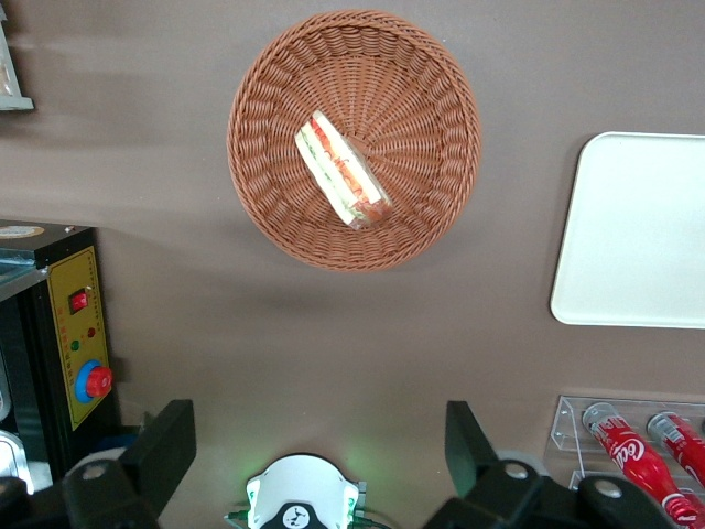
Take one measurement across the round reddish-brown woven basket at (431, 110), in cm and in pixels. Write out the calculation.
Physical size: about 29.1 cm
Edges: (227, 141), (480, 141)
Size in the image = 480 - 227 = 253 px
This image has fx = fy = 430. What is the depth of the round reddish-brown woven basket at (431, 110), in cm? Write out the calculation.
Depth = focal length * physical size / size in the image = 430 * 29.1 / 253 = 49.5 cm
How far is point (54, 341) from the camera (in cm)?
50.8
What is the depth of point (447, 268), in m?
0.599
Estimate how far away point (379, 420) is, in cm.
68.3
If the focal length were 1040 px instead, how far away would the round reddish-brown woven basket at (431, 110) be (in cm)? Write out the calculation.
Depth = focal length * physical size / size in the image = 1040 * 29.1 / 253 = 119.6 cm
